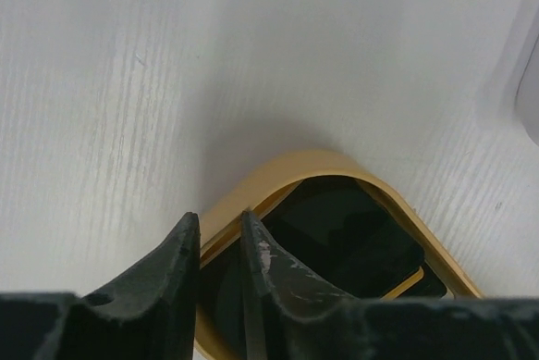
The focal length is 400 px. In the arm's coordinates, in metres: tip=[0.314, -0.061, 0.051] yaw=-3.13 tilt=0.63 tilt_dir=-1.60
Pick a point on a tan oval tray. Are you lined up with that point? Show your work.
Tan oval tray: at (276, 177)
Going straight down, the gripper lands at: (217, 188)
Gap right in the picture ≈ 0.025 m
Gap up in the picture ≈ 0.010 m
Picture right, in the arm's axes = (cos(yaw), sin(yaw)) = (cos(-3.13), sin(-3.13)) = (-1.000, -0.012)
Picture up, in the arm's axes = (-sin(yaw), cos(yaw)) = (0.012, -1.000)
Move = gap right × picture right + gap up × picture up = 0.025 × (-1.000, -0.012) + 0.010 × (0.012, -1.000) = (-0.025, -0.010) m
Target = tip + move = (0.314, -0.061) + (-0.025, -0.010) = (0.289, -0.071) m
Length of the move = √((-0.025)² + (-0.010)²) = 0.027 m
Lined up (within 0.02 m)? 0.027 ≥ 0.02, so no
